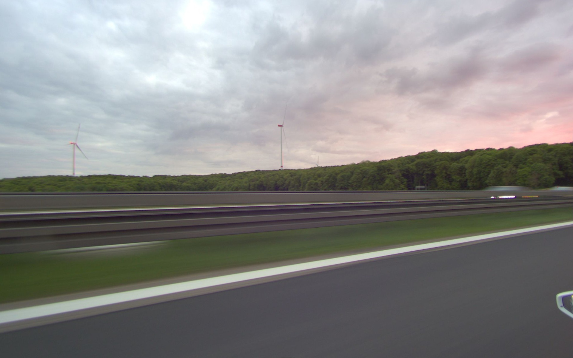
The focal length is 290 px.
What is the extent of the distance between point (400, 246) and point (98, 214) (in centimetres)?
659

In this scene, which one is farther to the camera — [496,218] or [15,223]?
[496,218]

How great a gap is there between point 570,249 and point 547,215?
7.19 metres

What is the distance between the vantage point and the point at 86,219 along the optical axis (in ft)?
19.6

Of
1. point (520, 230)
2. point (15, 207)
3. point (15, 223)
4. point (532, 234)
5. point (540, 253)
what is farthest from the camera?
point (520, 230)

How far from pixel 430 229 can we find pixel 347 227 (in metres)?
2.70

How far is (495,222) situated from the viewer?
405 inches

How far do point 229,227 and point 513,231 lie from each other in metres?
8.86

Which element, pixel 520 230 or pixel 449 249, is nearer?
pixel 449 249

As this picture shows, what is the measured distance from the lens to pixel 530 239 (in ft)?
25.6

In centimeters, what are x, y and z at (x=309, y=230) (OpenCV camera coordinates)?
(51, 115, 714)

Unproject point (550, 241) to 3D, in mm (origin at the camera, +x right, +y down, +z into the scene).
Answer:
(6803, 1511, 7644)

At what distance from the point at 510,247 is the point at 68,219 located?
9.64 m

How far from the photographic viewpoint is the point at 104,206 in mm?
4442

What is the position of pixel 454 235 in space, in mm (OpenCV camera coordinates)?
(4551, 1437, 8071)

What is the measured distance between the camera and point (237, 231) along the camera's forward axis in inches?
211

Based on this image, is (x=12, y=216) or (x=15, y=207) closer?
(x=15, y=207)

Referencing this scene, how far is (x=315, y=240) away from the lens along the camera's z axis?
6.57m

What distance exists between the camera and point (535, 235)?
841 cm

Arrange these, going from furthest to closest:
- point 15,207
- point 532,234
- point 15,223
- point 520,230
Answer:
point 520,230
point 532,234
point 15,223
point 15,207

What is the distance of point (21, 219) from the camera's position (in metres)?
5.33

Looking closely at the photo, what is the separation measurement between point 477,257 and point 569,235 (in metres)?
5.25

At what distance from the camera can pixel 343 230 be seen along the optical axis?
737 cm
